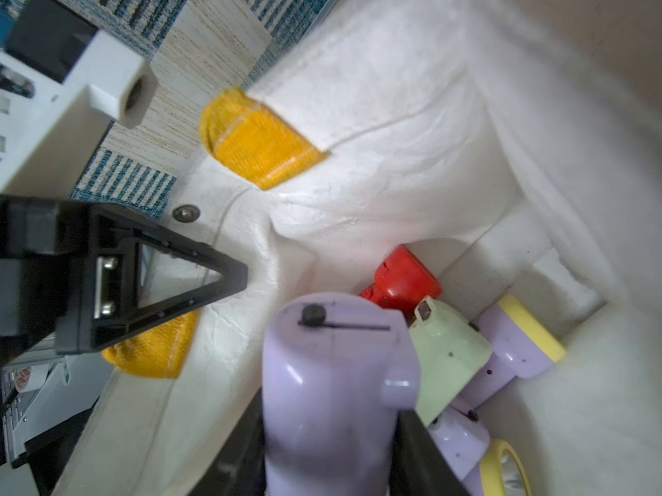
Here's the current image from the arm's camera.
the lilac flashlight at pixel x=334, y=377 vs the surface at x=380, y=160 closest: the lilac flashlight at pixel x=334, y=377
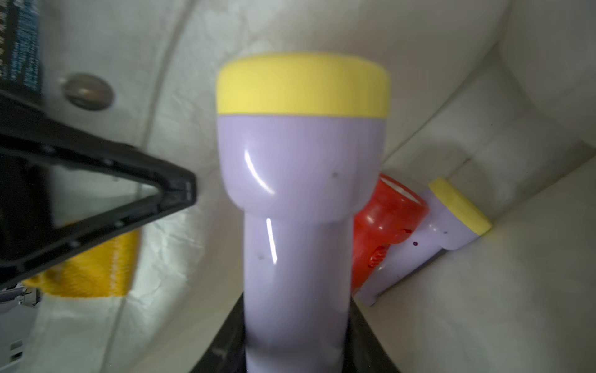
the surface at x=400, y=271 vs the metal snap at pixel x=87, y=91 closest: the metal snap at pixel x=87, y=91
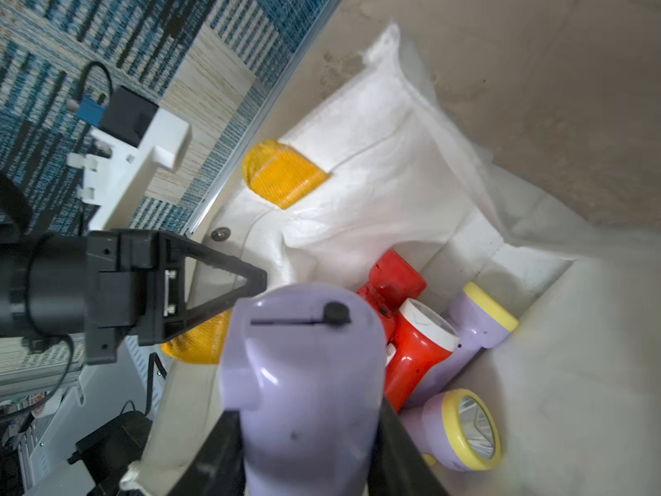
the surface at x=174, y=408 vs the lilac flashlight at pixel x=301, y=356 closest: the lilac flashlight at pixel x=301, y=356
